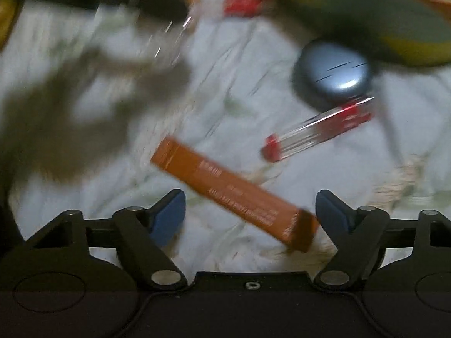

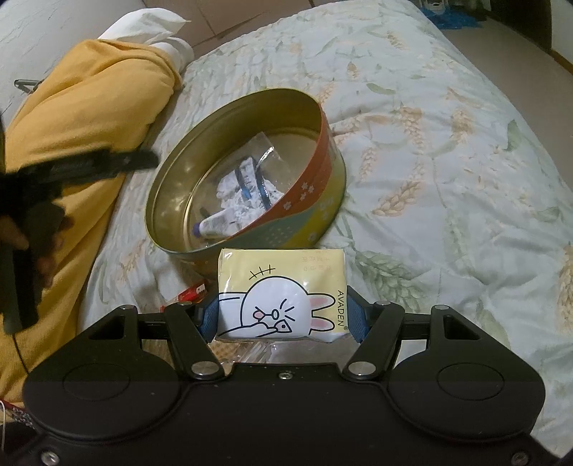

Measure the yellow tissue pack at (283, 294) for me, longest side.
Around 6.1 centimeters.

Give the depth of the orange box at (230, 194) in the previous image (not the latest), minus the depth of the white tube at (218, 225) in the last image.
-13.0 centimeters.

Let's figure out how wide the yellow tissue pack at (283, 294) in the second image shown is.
Around 4.3 centimeters.

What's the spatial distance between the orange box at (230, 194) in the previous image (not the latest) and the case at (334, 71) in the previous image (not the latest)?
Around 10.0 centimeters.

